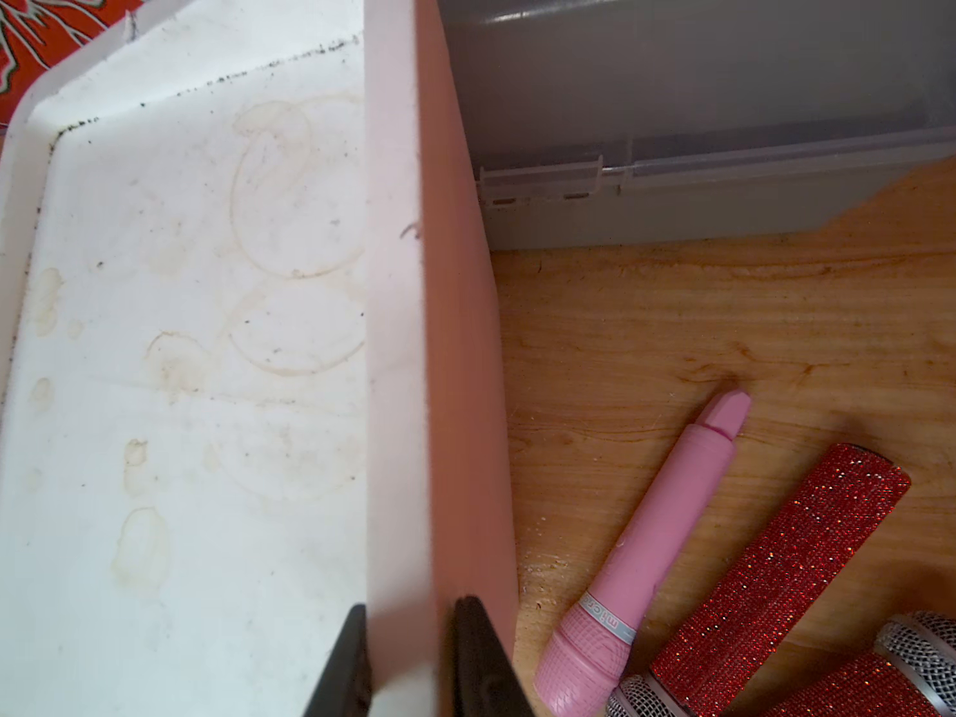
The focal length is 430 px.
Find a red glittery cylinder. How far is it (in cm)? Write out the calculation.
Pixel: (855, 484)
Endpoints: (677, 699), (879, 456)
Apparent size = √((879 − 677)² + (699 − 456)²) = 316 px
Actual size ≈ 18.3 cm
Distance from the camera = focal length × actual size / apparent size = 430 × 18.3 / 316 = 24.9 cm
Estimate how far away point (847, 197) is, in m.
0.27
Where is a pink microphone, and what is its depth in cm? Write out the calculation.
Pixel: (592, 637)
Endpoints: (556, 716), (719, 394)
Apparent size = √((719 − 556)² + (716 − 394)²) = 361 px
Actual size ≈ 22.9 cm
Distance from the camera = focal length × actual size / apparent size = 430 × 22.9 / 361 = 27.3 cm
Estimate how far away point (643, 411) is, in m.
0.33
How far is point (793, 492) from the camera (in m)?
0.29
